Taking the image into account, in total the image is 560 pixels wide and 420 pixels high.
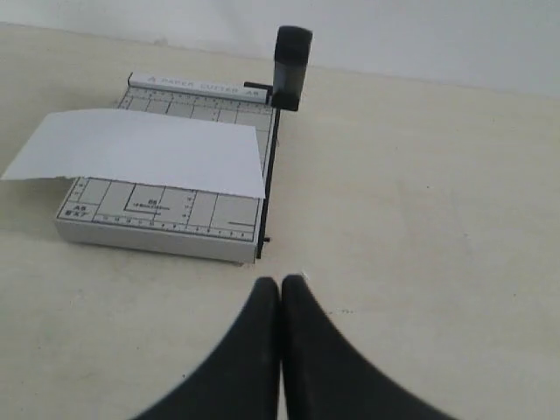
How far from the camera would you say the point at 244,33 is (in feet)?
2.036

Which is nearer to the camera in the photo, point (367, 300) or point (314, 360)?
point (314, 360)

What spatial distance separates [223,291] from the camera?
38.4 cm

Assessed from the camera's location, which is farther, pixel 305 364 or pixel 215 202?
pixel 215 202

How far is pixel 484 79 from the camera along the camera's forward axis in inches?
24.83

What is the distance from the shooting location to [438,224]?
45.7 centimetres

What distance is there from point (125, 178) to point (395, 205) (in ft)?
0.921

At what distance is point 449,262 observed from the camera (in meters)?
0.426

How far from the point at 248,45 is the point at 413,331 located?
454mm

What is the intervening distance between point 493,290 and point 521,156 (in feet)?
0.715

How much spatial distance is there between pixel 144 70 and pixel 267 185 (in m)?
0.298

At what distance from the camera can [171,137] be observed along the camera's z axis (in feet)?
1.507

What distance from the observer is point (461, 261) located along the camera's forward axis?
42.8cm

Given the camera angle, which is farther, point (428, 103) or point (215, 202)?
point (428, 103)

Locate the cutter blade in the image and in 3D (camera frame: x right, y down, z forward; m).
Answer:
(291, 60), at (0.008, -0.080, 0.266)

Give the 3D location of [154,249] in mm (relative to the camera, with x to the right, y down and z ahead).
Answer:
(-114, 54, 396)

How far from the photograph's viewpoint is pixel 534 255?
439 millimetres

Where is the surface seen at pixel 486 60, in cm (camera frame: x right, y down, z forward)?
(29.1, -18.2, 60.8)
